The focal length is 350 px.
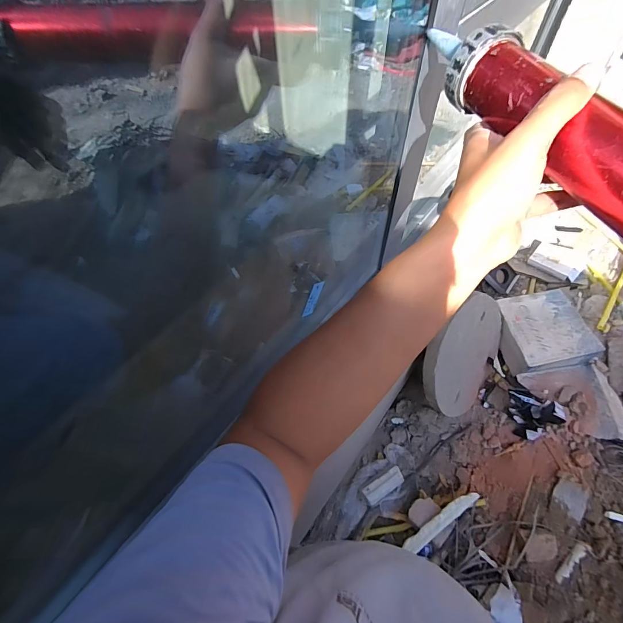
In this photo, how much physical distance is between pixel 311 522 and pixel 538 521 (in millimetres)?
838

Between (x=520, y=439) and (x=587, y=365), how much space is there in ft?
1.373

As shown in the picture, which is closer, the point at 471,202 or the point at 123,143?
the point at 471,202

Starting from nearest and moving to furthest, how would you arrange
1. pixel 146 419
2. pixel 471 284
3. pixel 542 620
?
pixel 471 284 → pixel 146 419 → pixel 542 620

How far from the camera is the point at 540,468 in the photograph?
1.366m

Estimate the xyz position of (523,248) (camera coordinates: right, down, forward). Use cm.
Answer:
(112.1, -33.3, 186.5)

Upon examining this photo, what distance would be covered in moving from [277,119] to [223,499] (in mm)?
2705

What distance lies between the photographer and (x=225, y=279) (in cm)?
196.4

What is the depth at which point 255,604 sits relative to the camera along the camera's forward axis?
0.200 meters

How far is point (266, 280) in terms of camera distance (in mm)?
1798

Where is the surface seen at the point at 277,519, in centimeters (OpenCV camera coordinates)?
(-2.3, 14.5, 24.6)

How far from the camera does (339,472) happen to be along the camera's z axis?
4.584 ft

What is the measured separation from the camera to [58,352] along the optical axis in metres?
1.682

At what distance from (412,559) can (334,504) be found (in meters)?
1.033

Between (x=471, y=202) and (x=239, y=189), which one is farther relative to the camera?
(x=239, y=189)

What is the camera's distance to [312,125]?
2440mm

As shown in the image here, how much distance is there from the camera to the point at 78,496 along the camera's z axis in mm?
540

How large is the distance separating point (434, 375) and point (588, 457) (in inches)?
29.15

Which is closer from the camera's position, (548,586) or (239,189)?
(548,586)

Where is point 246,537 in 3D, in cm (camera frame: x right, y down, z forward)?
(-4.0, 14.0, 21.8)

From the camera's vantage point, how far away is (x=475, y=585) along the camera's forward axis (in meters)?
1.210

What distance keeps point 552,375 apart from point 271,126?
2333 mm

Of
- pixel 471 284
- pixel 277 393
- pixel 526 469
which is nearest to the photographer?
pixel 471 284
